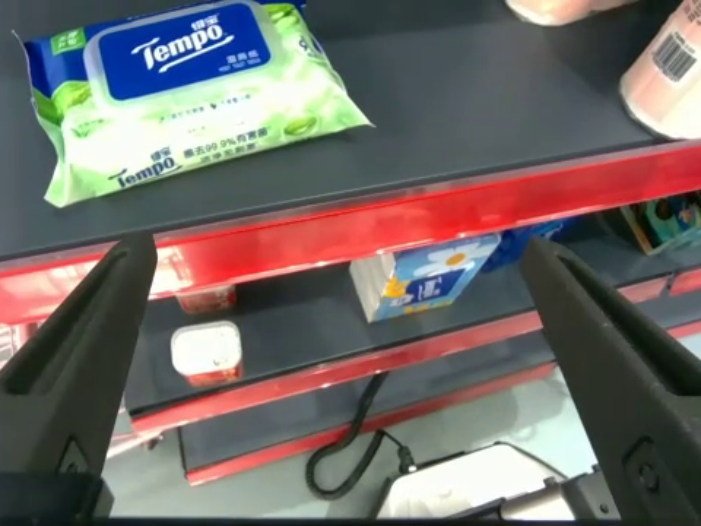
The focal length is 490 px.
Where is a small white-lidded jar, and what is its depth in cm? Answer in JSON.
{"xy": [208, 342], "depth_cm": 61.1}
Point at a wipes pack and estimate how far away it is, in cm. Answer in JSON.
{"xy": [175, 89], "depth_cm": 27.7}
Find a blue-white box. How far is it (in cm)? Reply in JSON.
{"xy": [409, 282], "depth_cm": 60.9}
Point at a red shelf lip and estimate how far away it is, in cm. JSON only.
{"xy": [256, 247], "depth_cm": 30.7}
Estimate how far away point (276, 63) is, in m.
0.288
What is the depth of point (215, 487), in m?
1.099
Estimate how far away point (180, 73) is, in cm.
28.1
